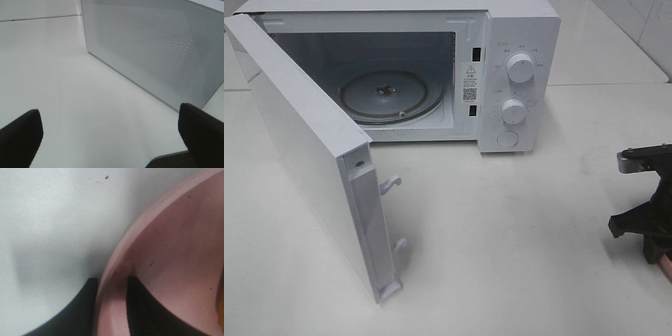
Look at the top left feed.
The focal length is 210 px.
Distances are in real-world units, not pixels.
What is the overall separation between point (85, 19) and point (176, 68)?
0.610ft

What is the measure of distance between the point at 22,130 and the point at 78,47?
0.393 meters

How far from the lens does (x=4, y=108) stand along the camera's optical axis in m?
0.354

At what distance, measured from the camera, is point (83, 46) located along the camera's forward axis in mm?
472

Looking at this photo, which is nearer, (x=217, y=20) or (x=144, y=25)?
(x=217, y=20)

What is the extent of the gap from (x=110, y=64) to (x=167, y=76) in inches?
5.42

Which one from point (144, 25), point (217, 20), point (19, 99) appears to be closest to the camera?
point (217, 20)

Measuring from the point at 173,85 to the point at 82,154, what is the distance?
16.6cm

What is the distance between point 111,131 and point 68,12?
37.4 centimetres

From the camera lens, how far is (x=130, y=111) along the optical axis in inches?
14.05

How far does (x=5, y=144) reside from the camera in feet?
0.278

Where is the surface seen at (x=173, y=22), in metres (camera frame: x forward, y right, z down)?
(0.247, 0.068, -0.073)

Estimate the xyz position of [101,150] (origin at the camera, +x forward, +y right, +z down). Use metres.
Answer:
(0.309, -0.018, 0.095)

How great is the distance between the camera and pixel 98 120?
343mm

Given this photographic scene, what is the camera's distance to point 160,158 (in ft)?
0.949

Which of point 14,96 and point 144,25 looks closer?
point 144,25

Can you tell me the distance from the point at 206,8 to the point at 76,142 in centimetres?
24.2

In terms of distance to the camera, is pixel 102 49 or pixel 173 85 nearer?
pixel 173 85

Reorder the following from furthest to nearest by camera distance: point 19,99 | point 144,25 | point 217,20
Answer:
1. point 19,99
2. point 144,25
3. point 217,20

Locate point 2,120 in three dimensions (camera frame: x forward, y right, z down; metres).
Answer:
(0.338, -0.176, 0.057)

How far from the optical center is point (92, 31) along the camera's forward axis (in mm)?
387

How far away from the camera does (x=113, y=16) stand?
31.8 cm

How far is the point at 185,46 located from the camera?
25.6 centimetres
